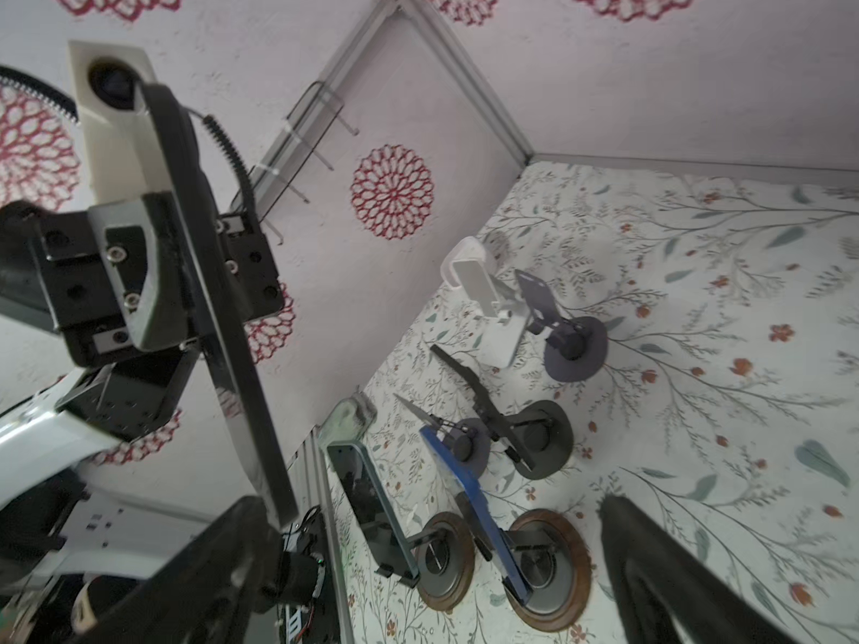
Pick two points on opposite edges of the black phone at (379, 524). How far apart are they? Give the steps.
Physical size: about 15.1 cm
Endpoints: (342, 441), (403, 577)
Apparent size = sqrt((403 - 342)^2 + (577 - 441)^2) = 149 px
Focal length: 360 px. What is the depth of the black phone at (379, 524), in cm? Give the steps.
Distance = focal length * physical size / apparent size = 360 * 15.1 / 149 = 36.5 cm
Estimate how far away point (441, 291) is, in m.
0.739
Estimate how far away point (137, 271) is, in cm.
16.2
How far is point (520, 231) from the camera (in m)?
0.648
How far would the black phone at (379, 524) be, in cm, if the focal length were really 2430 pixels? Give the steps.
Distance = focal length * physical size / apparent size = 2430 * 15.1 / 149 = 246.3 cm
